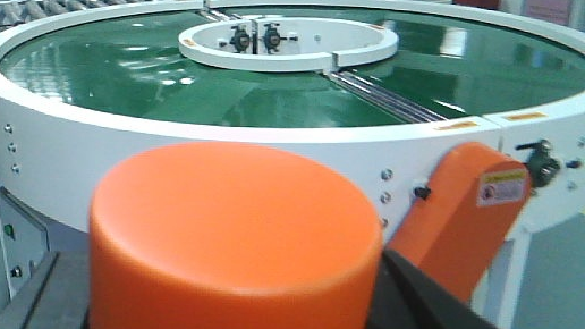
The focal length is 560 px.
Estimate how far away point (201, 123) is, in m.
1.058
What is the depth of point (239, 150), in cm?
10.9
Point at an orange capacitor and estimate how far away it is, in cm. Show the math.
Pixel: (236, 251)
Edge pixels: (91, 287), (372, 287)
Span in the image = 372 − 91 = 281 px
True span ≈ 4.3 cm
Depth = focal length × true span / span in the image = 560 × 4.3 / 281 = 8.6 cm
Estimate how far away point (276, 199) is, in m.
0.093
